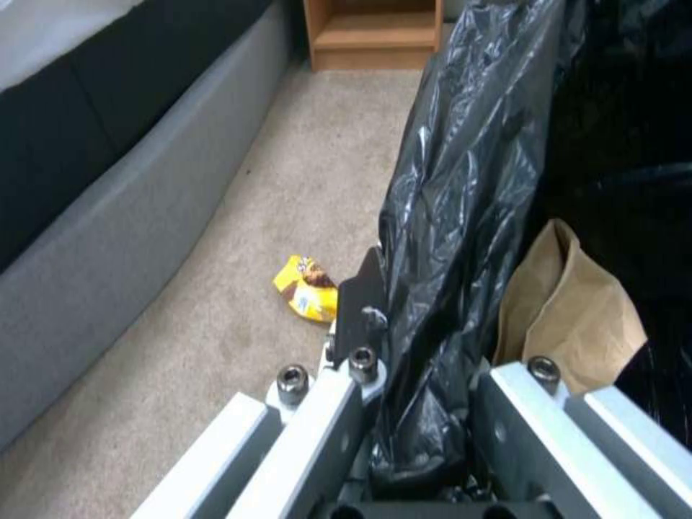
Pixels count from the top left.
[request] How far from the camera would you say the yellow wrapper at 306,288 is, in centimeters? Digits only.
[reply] 57.1
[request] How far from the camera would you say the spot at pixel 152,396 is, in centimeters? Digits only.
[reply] 52.6
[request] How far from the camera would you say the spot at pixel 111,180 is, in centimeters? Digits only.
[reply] 53.2
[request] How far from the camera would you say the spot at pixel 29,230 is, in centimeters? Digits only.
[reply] 45.1
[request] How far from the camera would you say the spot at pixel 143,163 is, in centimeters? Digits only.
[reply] 56.5
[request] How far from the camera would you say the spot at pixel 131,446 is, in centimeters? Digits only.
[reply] 48.4
